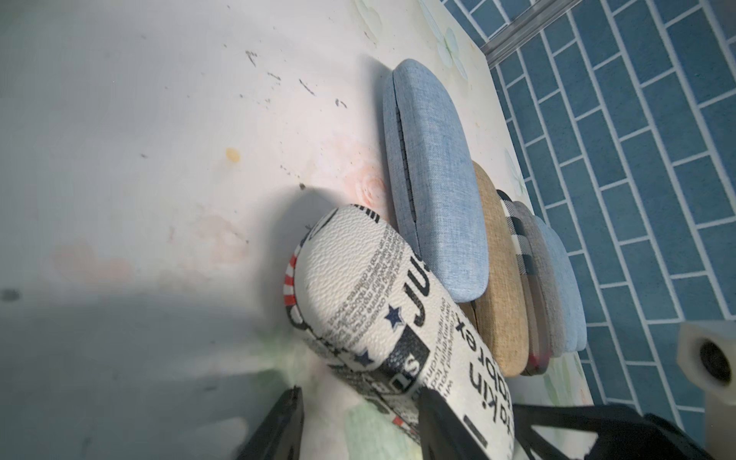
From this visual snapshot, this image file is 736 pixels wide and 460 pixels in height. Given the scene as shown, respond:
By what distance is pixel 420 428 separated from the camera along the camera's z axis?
0.093m

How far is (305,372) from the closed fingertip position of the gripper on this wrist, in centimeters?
2.4

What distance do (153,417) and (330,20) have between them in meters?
0.218

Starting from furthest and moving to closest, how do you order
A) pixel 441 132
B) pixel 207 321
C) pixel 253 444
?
1. pixel 441 132
2. pixel 207 321
3. pixel 253 444

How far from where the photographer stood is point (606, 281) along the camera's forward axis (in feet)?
1.493

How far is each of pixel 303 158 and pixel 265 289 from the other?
6.5cm

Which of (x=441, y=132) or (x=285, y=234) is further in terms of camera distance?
(x=441, y=132)

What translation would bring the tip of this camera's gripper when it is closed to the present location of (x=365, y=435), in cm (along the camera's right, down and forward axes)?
(0.3, 3.0, 2.2)

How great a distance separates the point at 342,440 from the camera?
4.30 inches

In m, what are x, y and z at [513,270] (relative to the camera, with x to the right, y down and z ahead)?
(0.115, 0.017, 0.192)

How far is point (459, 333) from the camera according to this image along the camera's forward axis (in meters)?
0.115

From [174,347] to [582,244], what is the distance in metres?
0.614

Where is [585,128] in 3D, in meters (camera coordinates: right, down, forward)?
(0.403, -0.196, 0.457)

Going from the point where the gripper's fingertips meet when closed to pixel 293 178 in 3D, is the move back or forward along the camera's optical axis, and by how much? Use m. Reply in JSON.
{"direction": "forward", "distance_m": 0.028}

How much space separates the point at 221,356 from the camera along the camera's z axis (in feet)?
0.284

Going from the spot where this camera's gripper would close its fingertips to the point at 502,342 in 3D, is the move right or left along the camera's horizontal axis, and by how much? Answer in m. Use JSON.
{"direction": "right", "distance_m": 0.093}

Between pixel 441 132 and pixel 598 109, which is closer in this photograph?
pixel 441 132

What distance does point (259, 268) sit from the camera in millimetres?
102

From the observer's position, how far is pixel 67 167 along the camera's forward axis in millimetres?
72

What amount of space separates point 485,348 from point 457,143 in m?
0.118

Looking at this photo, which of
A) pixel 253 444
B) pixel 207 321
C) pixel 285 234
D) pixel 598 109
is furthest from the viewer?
pixel 598 109

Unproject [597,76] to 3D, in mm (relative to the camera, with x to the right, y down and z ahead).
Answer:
(409, -274, 442)

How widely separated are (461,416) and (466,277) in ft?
0.216

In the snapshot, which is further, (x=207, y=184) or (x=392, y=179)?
(x=392, y=179)

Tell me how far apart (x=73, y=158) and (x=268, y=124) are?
69 millimetres

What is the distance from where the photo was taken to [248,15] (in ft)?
0.420

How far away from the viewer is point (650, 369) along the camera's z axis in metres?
0.426
